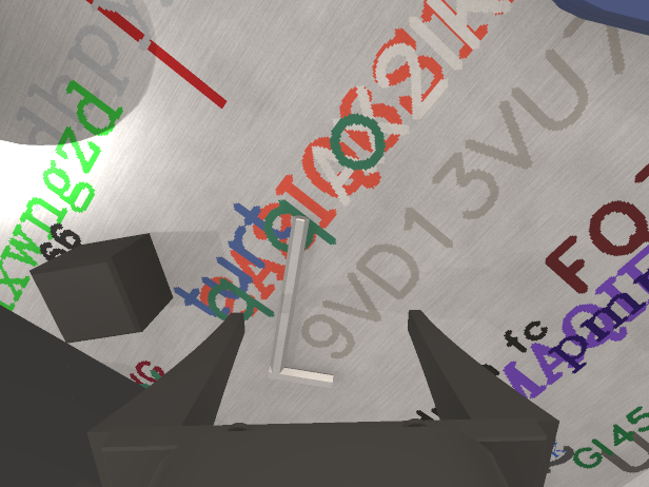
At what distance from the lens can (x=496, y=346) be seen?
163 mm

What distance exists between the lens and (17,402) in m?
0.377

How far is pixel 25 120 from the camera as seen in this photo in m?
0.140

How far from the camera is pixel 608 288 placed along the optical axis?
0.498ft

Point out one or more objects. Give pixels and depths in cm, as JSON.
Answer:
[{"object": "hex key", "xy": [288, 312], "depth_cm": 15.5}, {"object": "block", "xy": [104, 288], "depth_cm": 12.8}]

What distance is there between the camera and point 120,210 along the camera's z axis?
150 millimetres

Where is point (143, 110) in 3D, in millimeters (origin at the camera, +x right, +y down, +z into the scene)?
(-64, -47, 137)

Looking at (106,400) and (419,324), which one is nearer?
(419,324)

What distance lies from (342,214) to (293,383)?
8.4 cm

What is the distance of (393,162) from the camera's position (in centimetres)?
13.9

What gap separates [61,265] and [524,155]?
16.6 centimetres

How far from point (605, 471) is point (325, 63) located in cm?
23.8

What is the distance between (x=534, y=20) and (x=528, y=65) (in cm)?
1.3

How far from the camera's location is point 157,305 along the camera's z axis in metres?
0.147

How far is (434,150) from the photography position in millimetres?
137

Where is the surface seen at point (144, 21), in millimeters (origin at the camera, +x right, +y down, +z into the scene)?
(-59, -73, 128)
